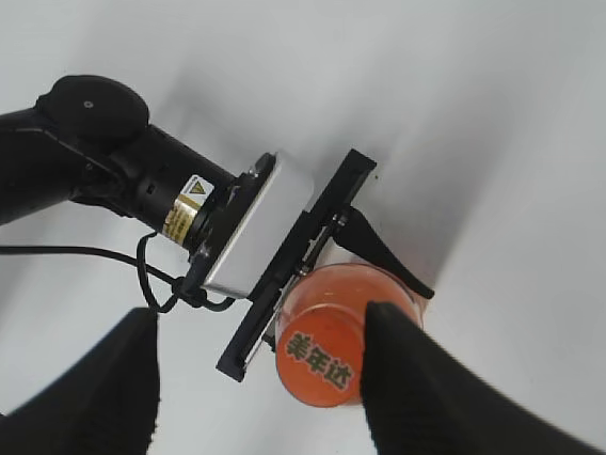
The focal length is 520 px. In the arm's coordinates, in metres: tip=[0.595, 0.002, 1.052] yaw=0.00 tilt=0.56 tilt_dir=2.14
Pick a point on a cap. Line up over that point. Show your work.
Cap: pixel (323, 356)
Going straight down, the gripper lands at: (326, 309)
Gap right in the image ≈ -0.001 m
Gap up in the image ≈ -0.018 m
Image right, in the arm's axes = (cos(yaw), sin(yaw)) = (cos(0.00), sin(0.00)) = (1.000, 0.000)
Image up, in the arm's axes = (-sin(yaw), cos(yaw)) = (0.000, 1.000)
Move = gap right * image right + gap up * image up = -0.001 * (1.000, 0.000) + (-0.018) * (0.000, 1.000) = (-0.001, -0.018) m
New position = tip + move = (0.595, 0.002) + (-0.001, -0.018) = (0.594, -0.016) m
Distance to move = sqrt((-0.001)^2 + (-0.018)^2) = 0.018 m
Lined up to begin with (within 0.02 m)? 0.018 < 0.02, so yes
